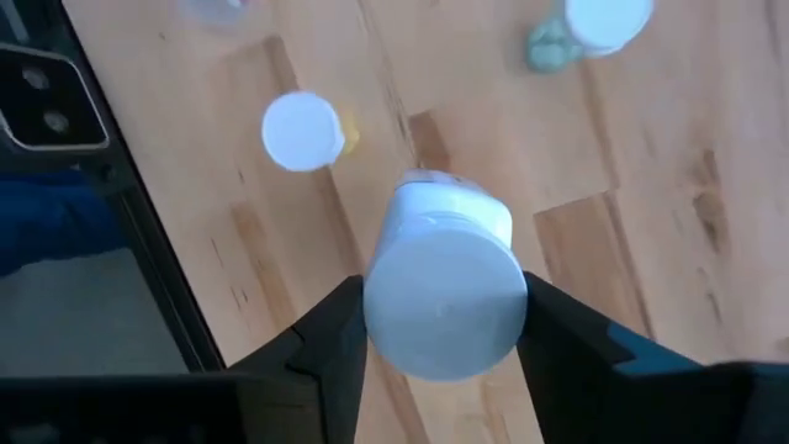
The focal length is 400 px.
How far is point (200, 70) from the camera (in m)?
0.19
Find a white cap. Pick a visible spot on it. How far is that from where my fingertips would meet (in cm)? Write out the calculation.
Where the fingertips would meet: pixel (442, 291), depth ≈ 10.9 cm
White cap: pixel (445, 290), depth ≈ 8.9 cm
Ahead = object depth − fingertip depth = 8.9 − 10.9 = -2.0 cm
Right of the fingertips ≈ -0.1 cm
Down from the fingertips ≈ -0.4 cm
Distance = √(ahead² + right² + down²) = √((-2.0)² + (-0.1)² + (-0.4)²) = 2.0 cm
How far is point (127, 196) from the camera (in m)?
0.20
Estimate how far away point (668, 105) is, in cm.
18.3
